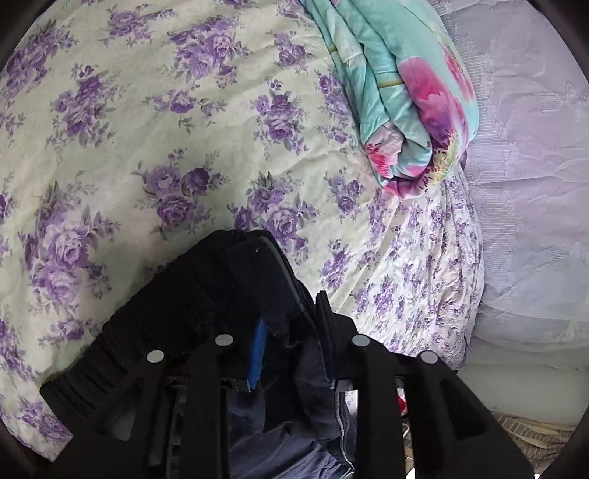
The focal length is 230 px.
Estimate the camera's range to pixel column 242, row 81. 5.6 inches.
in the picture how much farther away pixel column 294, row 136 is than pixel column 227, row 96 1.8 inches.
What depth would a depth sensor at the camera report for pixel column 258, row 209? 6.8 inches.
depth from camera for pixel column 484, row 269 21.5 inches.
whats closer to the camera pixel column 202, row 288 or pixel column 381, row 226 Pixel column 202, row 288.
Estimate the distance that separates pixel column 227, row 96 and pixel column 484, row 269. 32.4 inches.
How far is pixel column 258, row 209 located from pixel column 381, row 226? 7.5 inches.
